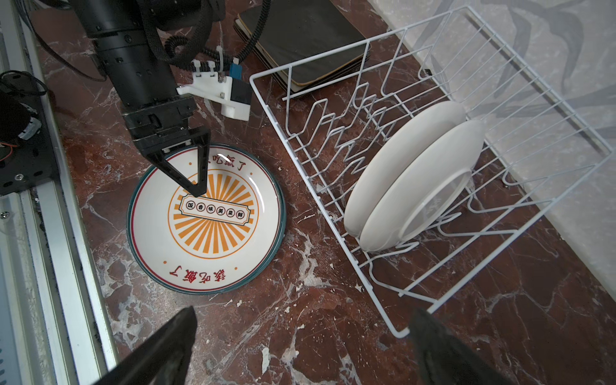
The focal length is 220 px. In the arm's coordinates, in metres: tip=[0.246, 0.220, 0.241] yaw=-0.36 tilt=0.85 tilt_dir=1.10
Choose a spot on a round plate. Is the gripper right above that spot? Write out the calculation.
Round plate: at (204, 242)
Spot straight below the gripper: (277, 295)
Gap right in the image ≈ -0.105 m
Gap up in the image ≈ 0.067 m
Image right, in the arm's axes = (cos(yaw), sin(yaw)) = (cos(-0.36), sin(-0.36)) = (0.936, -0.352)
Image up, in the arm's axes = (-sin(yaw), cos(yaw)) = (0.352, 0.936)
Move = gap right × image right + gap up × image up = -0.105 × (0.936, -0.352) + 0.067 × (0.352, 0.936) = (-0.075, 0.100) m
New position = tip + move = (0.246, 0.220) + (-0.075, 0.100) = (0.171, 0.320) m
Distance to move = √((-0.075)² + 0.100²) = 0.125 m
Lined up (within 0.02 m)? 0.125 ≥ 0.02, so no
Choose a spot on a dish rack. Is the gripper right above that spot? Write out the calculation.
Dish rack: at (334, 122)
Spot straight below the gripper: (277, 295)
Gap right in the image ≈ 0.103 m
Gap up in the image ≈ 0.289 m
Image right, in the arm's axes = (cos(yaw), sin(yaw)) = (cos(-0.36), sin(-0.36)) = (0.936, -0.352)
Image up, in the arm's axes = (-sin(yaw), cos(yaw)) = (0.352, 0.936)
Move = gap right × image right + gap up × image up = 0.103 × (0.936, -0.352) + 0.289 × (0.352, 0.936) = (0.198, 0.234) m
New position = tip + move = (0.246, 0.220) + (0.198, 0.234) = (0.444, 0.454) m
Distance to move = √(0.198² + 0.234²) = 0.307 m
Lined up (within 0.02 m)? 0.307 ≥ 0.02, so no
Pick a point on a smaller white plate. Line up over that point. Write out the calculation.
Smaller white plate: at (422, 193)
Spot straight below the gripper: (277, 295)
Gap right in the image ≈ 0.139 m
Gap up in the image ≈ 0.094 m
Image right, in the arm's axes = (cos(yaw), sin(yaw)) = (cos(-0.36), sin(-0.36)) = (0.936, -0.352)
Image up, in the arm's axes = (-sin(yaw), cos(yaw)) = (0.352, 0.936)
Move = gap right × image right + gap up × image up = 0.139 × (0.936, -0.352) + 0.094 × (0.352, 0.936) = (0.163, 0.039) m
New position = tip + move = (0.246, 0.220) + (0.163, 0.039) = (0.409, 0.259) m
Distance to move = √(0.163² + 0.039²) = 0.168 m
Already lined up (within 0.02 m)? 0.168 ≥ 0.02, so no
